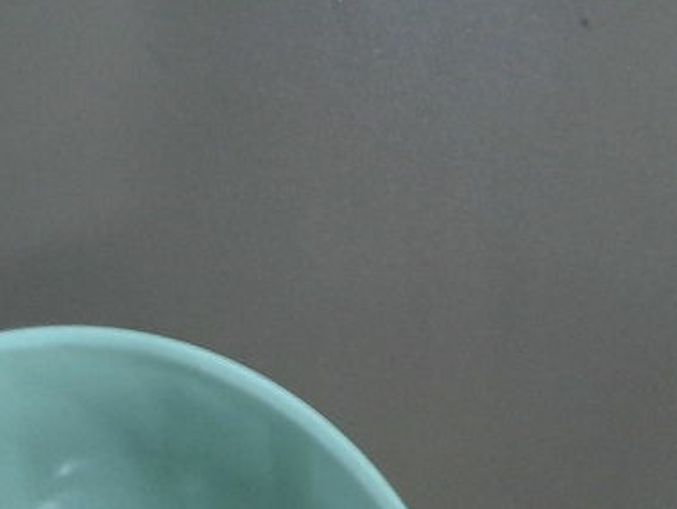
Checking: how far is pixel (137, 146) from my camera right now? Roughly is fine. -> Pixel (137, 146) sits 20 centimeters from the camera.
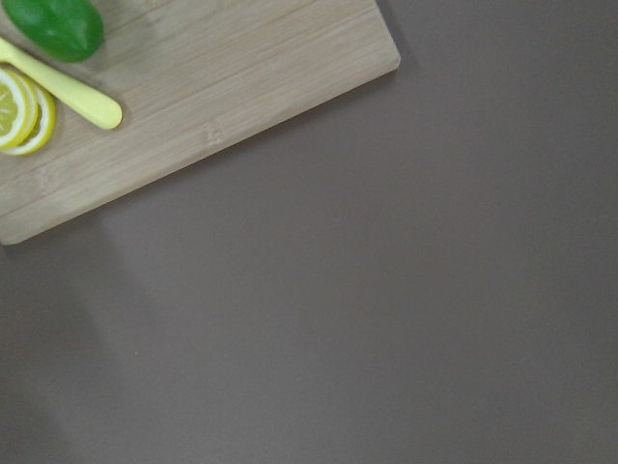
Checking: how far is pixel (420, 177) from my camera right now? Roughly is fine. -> Pixel (420, 177) sits 33 centimeters from the camera.
